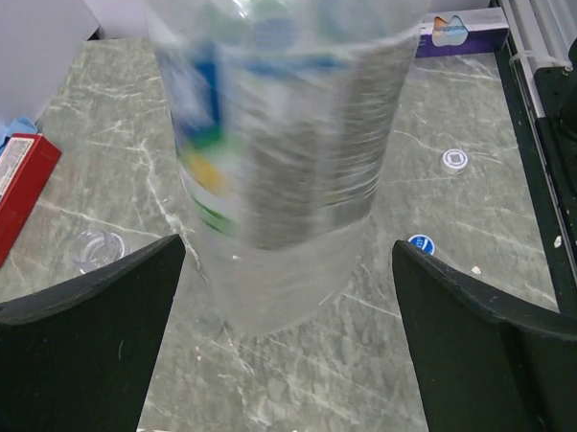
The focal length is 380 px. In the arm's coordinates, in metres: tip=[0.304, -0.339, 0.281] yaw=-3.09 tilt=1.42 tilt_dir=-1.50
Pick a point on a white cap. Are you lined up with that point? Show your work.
White cap: at (453, 161)
Going straight down, the gripper lands at: (336, 356)
Error right in the picture ≈ 0.150 m
Error up in the picture ≈ 0.219 m
Picture right, in the arm's axes = (cos(yaw), sin(yaw)) = (cos(-3.09), sin(-3.09)) = (-0.999, -0.052)
Picture up, in the arm's axes = (-sin(yaw), cos(yaw)) = (0.052, -0.999)
Move = error right * picture right + error up * picture up = 0.150 * (-0.999, -0.052) + 0.219 * (0.052, -0.999) = (-0.138, -0.227) m
New position = tip + move = (0.304, -0.339) + (-0.138, -0.227) = (0.166, -0.566) m
Distance to move = sqrt((-0.138)^2 + (-0.227)^2) = 0.266 m
Lined up (within 0.02 m)? 0.266 >= 0.02, so no
